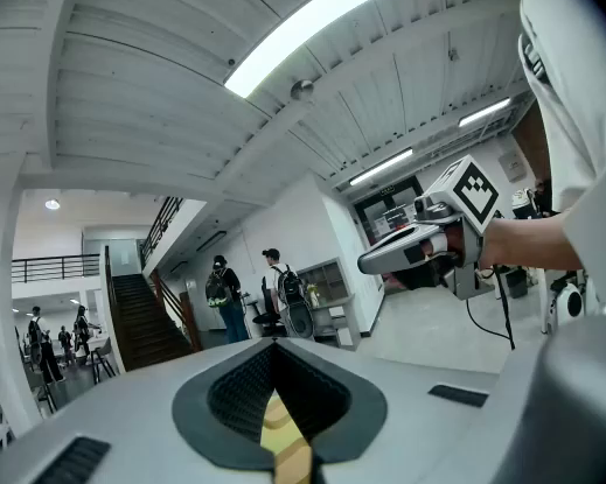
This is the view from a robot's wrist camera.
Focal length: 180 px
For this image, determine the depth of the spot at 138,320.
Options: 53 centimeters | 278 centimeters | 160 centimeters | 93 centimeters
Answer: 278 centimeters
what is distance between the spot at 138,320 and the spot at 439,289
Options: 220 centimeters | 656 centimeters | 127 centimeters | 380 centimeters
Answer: 656 centimeters
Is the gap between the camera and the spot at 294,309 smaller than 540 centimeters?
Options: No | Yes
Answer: Yes
